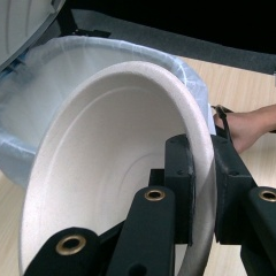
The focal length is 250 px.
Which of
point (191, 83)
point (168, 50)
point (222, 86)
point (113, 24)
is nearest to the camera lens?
point (191, 83)

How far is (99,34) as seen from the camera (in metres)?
1.75

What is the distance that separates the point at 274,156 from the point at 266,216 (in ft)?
1.59

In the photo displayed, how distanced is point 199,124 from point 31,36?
304 mm

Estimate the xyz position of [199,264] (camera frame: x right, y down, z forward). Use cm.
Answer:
(1.9, 4.0, 7.7)

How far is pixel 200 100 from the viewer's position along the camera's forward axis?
0.27m

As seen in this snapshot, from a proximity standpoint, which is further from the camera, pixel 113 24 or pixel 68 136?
pixel 113 24

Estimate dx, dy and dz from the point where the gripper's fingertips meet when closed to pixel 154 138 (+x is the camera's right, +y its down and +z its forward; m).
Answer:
(-0.013, -0.007, 0.079)

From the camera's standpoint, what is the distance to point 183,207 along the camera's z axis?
7.7 cm

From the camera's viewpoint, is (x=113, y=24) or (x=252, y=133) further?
(x=113, y=24)

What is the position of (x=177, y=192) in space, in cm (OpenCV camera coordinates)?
(1.2, 1.7, 7.6)

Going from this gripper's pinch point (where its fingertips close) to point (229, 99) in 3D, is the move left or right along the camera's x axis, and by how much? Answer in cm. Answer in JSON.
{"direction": "right", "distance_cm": 19.2}

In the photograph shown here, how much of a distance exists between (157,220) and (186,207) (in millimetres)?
18

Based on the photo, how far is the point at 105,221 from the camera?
0.19m

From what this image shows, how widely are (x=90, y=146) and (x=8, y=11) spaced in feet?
0.52

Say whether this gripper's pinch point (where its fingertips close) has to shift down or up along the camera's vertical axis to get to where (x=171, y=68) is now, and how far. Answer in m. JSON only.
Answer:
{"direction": "up", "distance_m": 0.094}

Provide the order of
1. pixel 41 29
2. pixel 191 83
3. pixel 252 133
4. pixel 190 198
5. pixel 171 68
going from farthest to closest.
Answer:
pixel 252 133 → pixel 41 29 → pixel 171 68 → pixel 191 83 → pixel 190 198

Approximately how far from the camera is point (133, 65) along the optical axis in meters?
0.14

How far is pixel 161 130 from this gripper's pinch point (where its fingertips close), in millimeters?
75

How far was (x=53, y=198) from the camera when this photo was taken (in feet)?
0.59

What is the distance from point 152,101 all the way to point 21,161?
16.0 centimetres

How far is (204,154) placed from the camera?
0.09m

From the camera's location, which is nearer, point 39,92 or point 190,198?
point 190,198

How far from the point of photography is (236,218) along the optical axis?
75mm

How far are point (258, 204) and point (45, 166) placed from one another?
150 millimetres

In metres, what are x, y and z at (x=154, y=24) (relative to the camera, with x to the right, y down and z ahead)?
(0.109, -0.718, 1.580)

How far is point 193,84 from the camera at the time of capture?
0.927 ft
